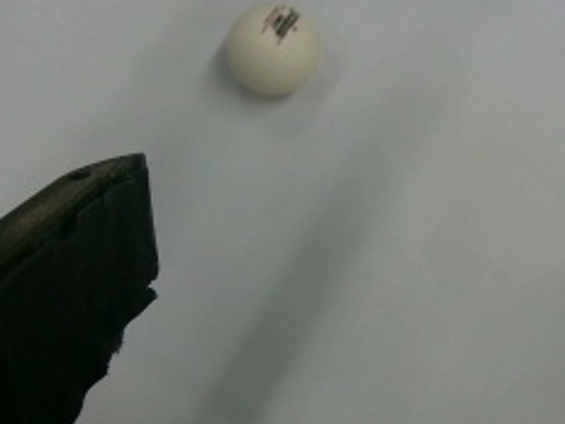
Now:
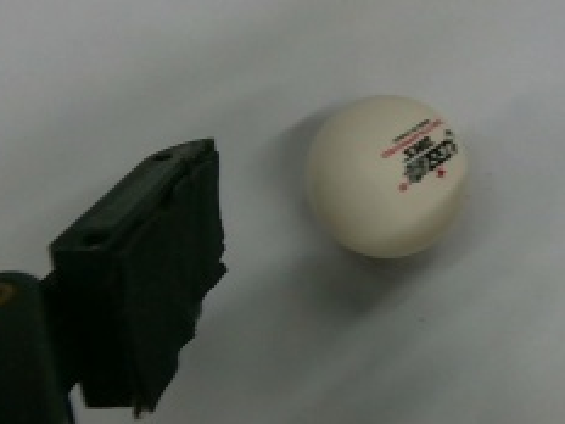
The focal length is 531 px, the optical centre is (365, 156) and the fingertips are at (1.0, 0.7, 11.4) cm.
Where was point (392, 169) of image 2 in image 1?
[270, 35]
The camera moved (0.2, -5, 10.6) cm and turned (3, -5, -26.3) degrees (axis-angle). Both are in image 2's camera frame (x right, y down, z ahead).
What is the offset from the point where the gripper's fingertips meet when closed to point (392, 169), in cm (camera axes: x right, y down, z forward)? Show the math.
Same point in image 1: (270, 35)
Lens distortion: small
With the camera's turn undone = (270, 35) rotated by (-3, 5, 26.3) degrees = (372, 45)
Parallax in y = 45 − 169 = -124 px
Pixels from centre = 45 − 156 = -111 px
Depth = (focal length × move down − pixels from centre × move ahead) ÷ parallax = (531 × (-5) − (-111) × 10.6) ÷ (-124) = (-2655 − (-1176.6)) ÷ (-124) = -1478.4 ÷ (-124) = 11.9 cm
Right of the camera = (x − centre x) × depth ÷ focal length = (392 − 365) × 11.9 ÷ 531 = 0.6 cm
Down from the camera = (y − centre y) × depth ÷ focal length = (169 − 156) × 11.9 ÷ 531 = 0.3 cm
Offset = (right, down, depth) − fingertips = (0.6, 0.3, 11.9) − (1.0, 0.7, 11.4) = (-0.4, -0.4, 0.5) cm
Would closing now pinch that exact spot? maybe
